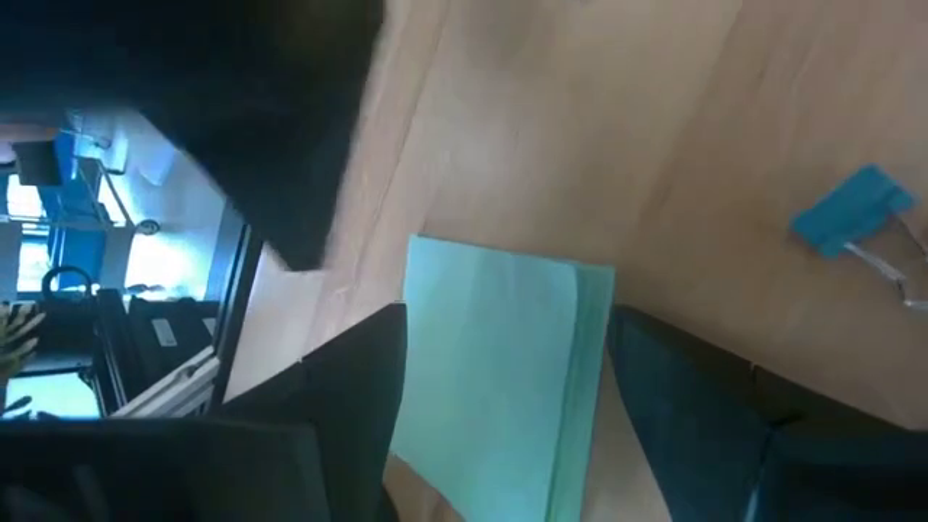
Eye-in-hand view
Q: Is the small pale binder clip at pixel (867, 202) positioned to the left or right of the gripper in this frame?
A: Right
